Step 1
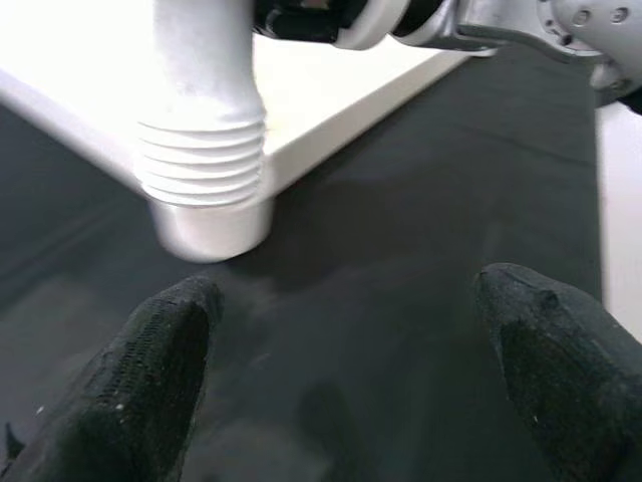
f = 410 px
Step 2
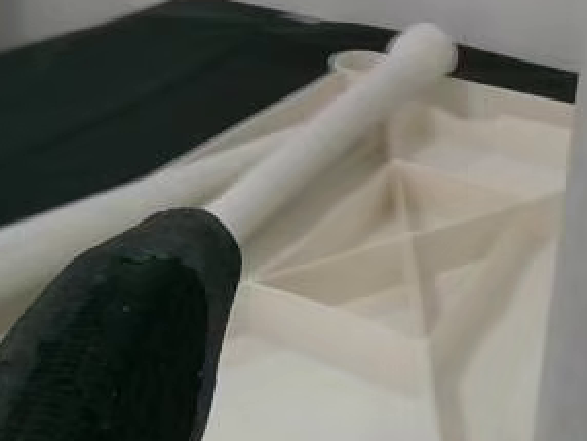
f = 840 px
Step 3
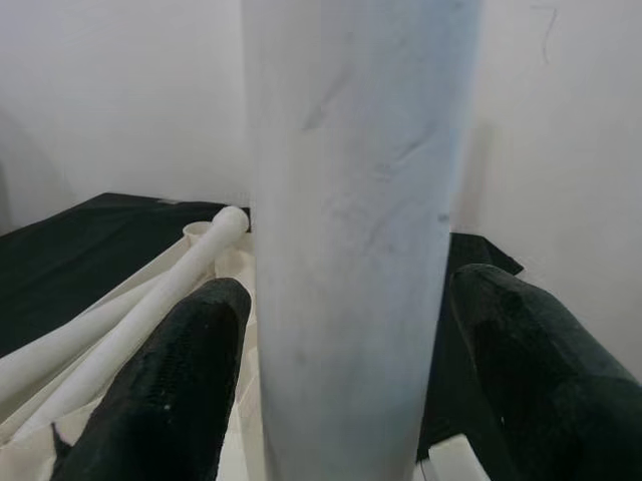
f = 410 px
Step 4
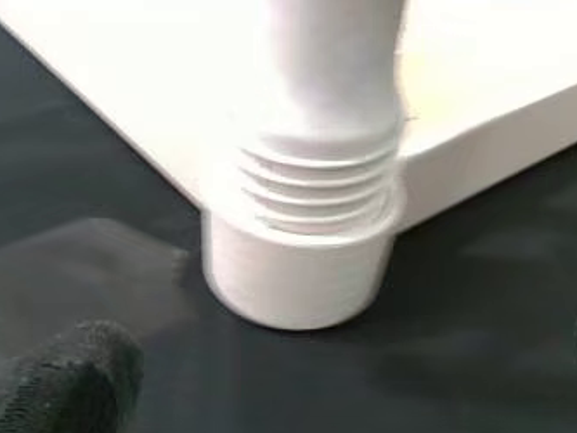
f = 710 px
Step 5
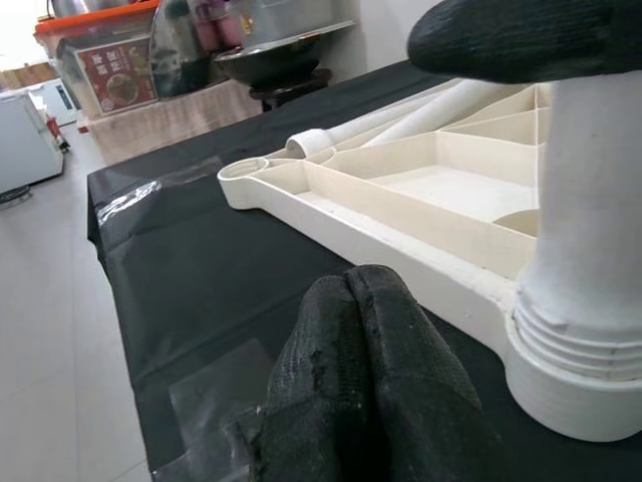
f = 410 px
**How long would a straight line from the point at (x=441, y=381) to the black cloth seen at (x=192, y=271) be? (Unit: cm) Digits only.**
28

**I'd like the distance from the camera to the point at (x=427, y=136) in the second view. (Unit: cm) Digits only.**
62

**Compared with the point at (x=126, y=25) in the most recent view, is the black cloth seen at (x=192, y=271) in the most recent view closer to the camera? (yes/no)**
Yes

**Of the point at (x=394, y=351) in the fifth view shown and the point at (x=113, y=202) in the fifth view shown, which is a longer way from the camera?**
point at (x=113, y=202) in the fifth view shown

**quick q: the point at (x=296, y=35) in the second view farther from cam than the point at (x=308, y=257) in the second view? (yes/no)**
Yes

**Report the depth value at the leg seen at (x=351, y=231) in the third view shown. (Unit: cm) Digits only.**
7

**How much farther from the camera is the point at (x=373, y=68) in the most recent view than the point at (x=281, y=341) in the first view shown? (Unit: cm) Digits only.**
81

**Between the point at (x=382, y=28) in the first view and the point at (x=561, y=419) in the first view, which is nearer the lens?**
point at (x=561, y=419) in the first view

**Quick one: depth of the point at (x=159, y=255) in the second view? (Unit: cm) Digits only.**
9

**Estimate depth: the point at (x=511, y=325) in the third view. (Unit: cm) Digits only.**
7

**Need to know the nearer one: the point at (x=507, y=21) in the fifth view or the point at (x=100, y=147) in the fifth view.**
point at (x=507, y=21) in the fifth view

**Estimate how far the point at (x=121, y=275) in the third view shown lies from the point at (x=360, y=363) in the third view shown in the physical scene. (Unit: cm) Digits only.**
53

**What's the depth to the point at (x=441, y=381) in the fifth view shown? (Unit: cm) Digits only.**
6

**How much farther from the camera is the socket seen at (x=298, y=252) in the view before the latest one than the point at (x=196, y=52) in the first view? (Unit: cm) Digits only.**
4

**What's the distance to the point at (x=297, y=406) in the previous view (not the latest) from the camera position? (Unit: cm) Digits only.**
18

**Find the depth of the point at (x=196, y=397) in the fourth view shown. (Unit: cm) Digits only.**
18

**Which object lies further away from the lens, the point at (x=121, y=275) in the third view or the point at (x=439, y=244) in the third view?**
point at (x=121, y=275) in the third view

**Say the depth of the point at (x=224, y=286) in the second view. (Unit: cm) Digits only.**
10

